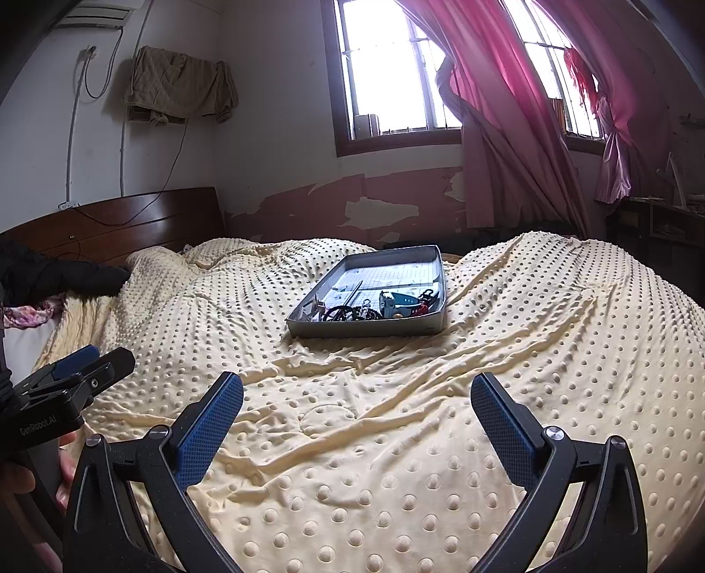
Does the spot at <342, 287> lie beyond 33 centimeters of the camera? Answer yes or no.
yes
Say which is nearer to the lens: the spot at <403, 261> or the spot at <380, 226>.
the spot at <403, 261>
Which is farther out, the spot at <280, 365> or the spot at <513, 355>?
the spot at <280, 365>
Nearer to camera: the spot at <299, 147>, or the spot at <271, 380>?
the spot at <271, 380>
